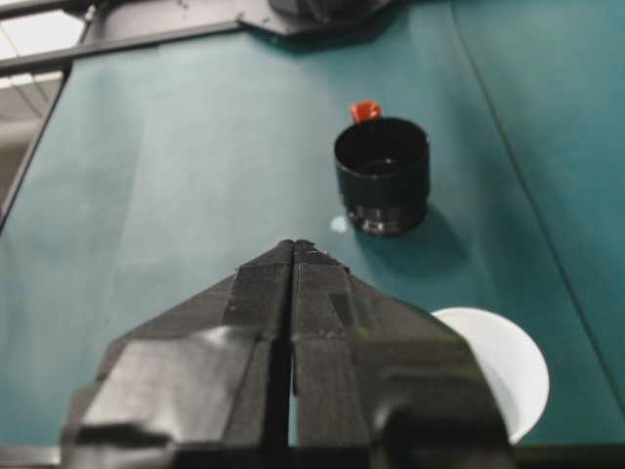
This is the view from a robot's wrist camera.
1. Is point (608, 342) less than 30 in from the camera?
yes
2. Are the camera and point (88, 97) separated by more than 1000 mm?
no
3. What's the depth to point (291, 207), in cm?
51.0 cm
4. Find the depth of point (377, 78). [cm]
63.1 cm
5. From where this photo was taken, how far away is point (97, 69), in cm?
73.6 cm
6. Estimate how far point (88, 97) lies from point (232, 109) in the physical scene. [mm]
190 mm
